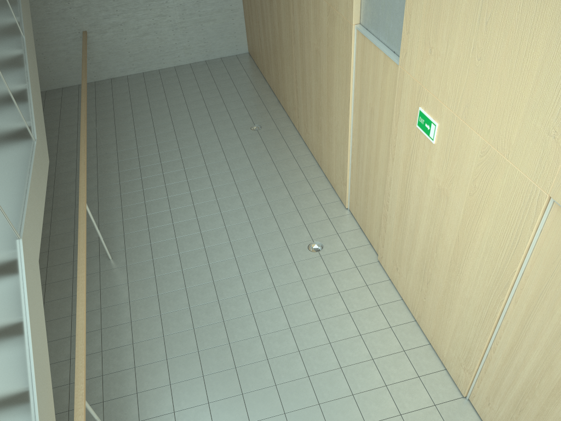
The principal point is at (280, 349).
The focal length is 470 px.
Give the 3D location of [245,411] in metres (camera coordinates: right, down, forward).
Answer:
(-0.32, 0.56, 4.22)

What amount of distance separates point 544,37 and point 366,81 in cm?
249

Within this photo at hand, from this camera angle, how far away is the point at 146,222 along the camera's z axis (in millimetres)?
6177

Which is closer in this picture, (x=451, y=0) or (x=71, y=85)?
(x=451, y=0)

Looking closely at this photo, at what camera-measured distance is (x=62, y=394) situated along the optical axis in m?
4.50

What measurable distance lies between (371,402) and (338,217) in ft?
9.04

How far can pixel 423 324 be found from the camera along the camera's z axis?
457 cm

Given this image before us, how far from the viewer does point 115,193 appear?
263 inches

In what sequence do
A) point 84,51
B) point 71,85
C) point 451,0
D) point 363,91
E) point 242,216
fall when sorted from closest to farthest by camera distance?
point 451,0 < point 363,91 < point 242,216 < point 84,51 < point 71,85

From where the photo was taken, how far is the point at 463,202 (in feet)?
11.0

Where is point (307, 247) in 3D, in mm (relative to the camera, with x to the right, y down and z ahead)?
(319, -1230, 5595)

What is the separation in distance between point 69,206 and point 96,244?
1.08m

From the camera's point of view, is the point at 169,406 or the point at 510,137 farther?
the point at 169,406

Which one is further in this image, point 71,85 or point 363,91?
point 71,85

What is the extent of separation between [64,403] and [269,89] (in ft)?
22.6

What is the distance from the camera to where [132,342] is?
4.86 metres

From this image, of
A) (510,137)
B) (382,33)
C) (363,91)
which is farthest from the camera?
(363,91)

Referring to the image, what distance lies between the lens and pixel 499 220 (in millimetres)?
3008

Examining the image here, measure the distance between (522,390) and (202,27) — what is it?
940 centimetres

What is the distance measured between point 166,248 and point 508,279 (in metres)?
4.08

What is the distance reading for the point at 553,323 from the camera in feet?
9.20

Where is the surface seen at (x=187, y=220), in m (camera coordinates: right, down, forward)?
(-1.23, -1.71, 6.14)

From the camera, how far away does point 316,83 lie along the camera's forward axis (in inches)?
232
